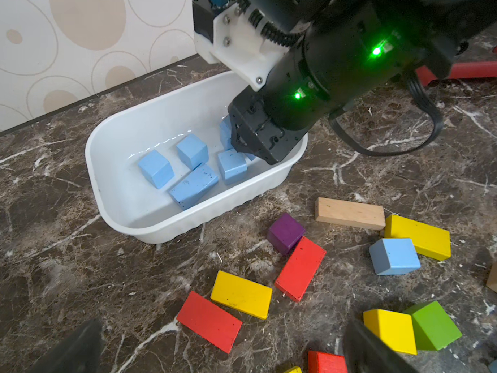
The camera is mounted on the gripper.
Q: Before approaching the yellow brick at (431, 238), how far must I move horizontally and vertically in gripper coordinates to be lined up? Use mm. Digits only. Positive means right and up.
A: (+231, -74)
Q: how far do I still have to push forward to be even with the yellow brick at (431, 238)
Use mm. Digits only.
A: 156
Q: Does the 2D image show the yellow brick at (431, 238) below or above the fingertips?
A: above
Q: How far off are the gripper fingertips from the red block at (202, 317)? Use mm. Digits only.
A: 161
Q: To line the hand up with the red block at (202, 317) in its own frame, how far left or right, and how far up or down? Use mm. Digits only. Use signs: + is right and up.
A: (-20, -123)
